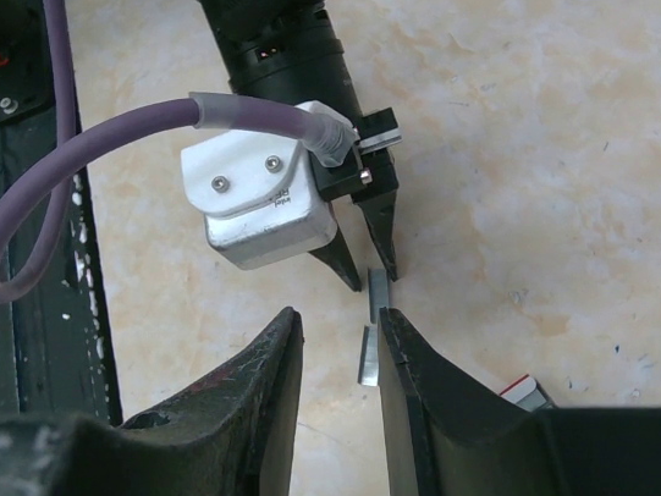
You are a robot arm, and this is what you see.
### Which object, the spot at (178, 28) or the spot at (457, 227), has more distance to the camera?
The spot at (178, 28)

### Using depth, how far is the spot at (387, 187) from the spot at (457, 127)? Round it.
16 centimetres

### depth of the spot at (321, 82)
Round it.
24 centimetres

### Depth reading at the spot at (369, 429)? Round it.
31 centimetres

